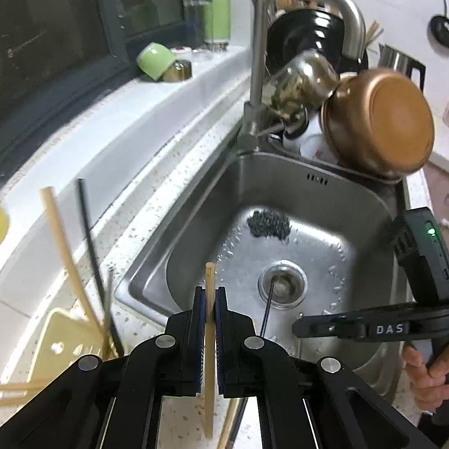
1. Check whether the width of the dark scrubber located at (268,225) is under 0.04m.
No
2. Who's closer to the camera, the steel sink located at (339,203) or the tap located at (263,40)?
The tap
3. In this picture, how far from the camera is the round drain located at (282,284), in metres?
0.537m
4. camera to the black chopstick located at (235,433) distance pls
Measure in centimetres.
21.2cm
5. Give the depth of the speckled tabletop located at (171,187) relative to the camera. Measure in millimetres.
418mm
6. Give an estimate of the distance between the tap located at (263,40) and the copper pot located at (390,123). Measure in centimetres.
25.5cm
